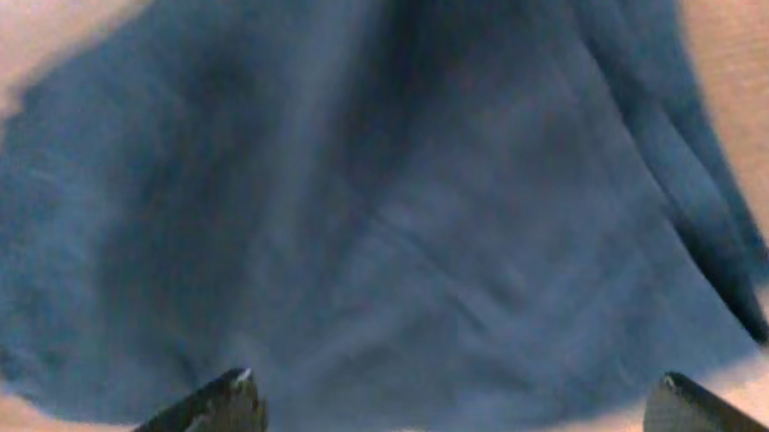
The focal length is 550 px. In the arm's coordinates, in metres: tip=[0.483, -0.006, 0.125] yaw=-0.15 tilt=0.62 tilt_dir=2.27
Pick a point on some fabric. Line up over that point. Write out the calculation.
Fabric: pixel (362, 184)
Spot straight below the gripper: (615, 279)
Gap right in the picture: about -0.122 m
Gap up in the picture: about 0.036 m
Picture right, in the arm's axes = (cos(yaw), sin(yaw)) = (cos(-0.15), sin(-0.15)) = (0.989, -0.149)
Picture up, in the arm's axes = (-sin(yaw), cos(yaw)) = (0.149, 0.989)
Move = gap right * picture right + gap up * picture up = -0.122 * (0.989, -0.149) + 0.036 * (0.149, 0.989) = (-0.115, 0.054) m
New position = tip + move = (0.483, -0.006) + (-0.115, 0.054) = (0.368, 0.048) m
Distance to move = sqrt((-0.115)^2 + 0.054^2) = 0.127 m
Lined up already (within 0.02 m)? 0.127 >= 0.02, so no
